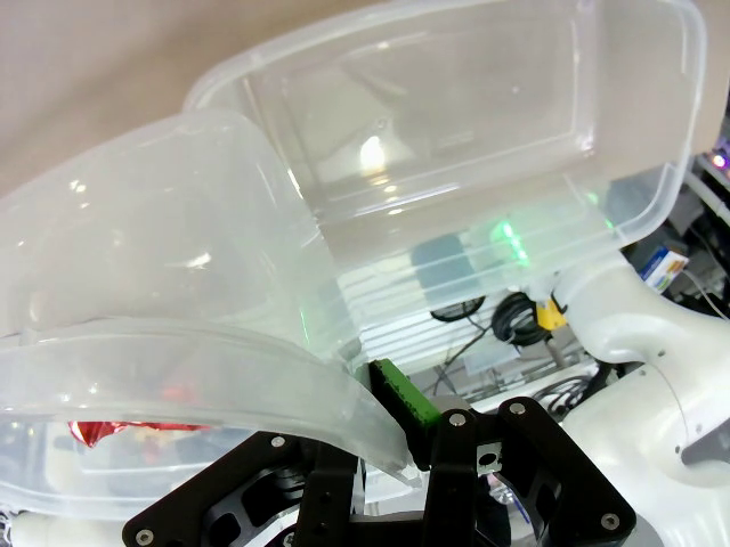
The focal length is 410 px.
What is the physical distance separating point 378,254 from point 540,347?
0.648 metres

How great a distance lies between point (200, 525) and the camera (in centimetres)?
7.5

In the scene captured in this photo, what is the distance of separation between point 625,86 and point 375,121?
23.6 cm

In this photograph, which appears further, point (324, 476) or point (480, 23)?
point (480, 23)

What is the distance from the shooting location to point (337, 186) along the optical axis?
13.02 inches

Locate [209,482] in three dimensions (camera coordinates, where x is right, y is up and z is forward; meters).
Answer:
(-0.039, -0.049, 0.087)

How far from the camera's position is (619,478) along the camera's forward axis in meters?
0.308

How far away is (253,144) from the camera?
0.277 metres

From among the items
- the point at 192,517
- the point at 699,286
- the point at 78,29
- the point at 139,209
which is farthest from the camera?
the point at 699,286

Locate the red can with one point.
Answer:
(87, 431)

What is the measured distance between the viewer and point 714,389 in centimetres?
32.1

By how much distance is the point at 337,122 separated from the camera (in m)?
0.292

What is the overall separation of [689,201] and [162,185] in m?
2.103

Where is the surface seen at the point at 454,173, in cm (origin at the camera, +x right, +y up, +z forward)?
(7.2, 9.2, 34.2)

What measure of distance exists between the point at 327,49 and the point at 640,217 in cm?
28.9

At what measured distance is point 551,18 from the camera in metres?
0.250

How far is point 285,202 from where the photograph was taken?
0.308 m

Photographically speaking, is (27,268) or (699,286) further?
(699,286)
